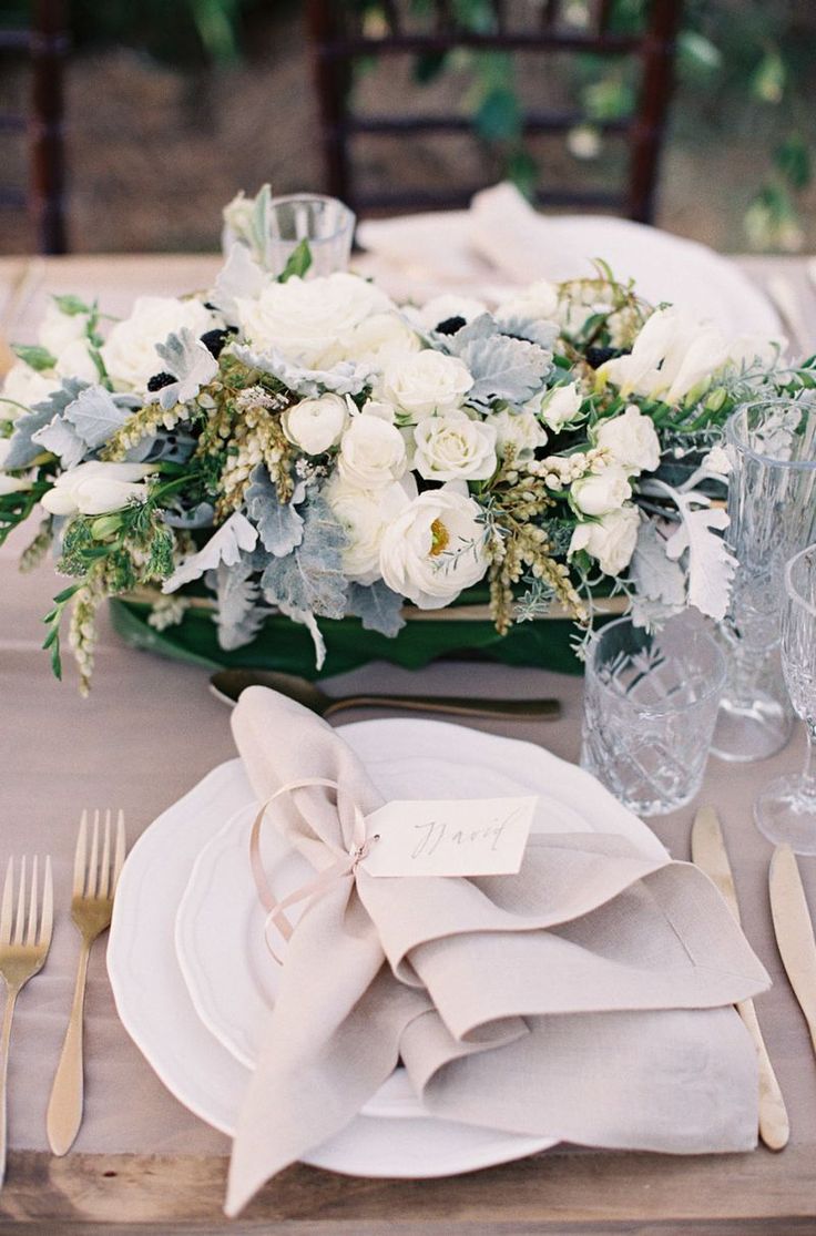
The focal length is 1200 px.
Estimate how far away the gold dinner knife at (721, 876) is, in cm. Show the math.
Edge pixels: (697, 810), (779, 1152)
Physical span across the line of sight ≈ 22.0 cm
Apparent span = sqrt((779 - 697)^2 + (1152 - 810)^2) = 352 px
Distance from the camera = focal length * physical span / apparent span = 1200 * 22.0 / 352 = 75.0 cm
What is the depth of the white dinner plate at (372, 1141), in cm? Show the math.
Edge pixels: (166, 809), (467, 1173)
Physical span across the line of sight ≈ 29.7 cm
Apparent span = sqrt((467 - 166)^2 + (1173 - 809)^2) = 472 px
Distance from the camera = focal length * physical span / apparent span = 1200 * 29.7 / 472 = 75.5 cm
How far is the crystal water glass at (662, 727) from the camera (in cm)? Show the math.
Edge pixels: (668, 619), (668, 814)
Physical span across the line of sight ≈ 15.0 cm
Apparent span = 814 - 619 = 195 px
Distance from the camera = focal length * physical span / apparent span = 1200 * 15.0 / 195 = 92.3 cm
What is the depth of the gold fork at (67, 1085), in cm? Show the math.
Edge pixels: (106, 809), (67, 1153)
Physical span across the line of sight ≈ 23.3 cm
Apparent span = sqrt((106 - 67)^2 + (1153 - 809)^2) = 346 px
Distance from the camera = focal length * physical span / apparent span = 1200 * 23.3 / 346 = 80.8 cm
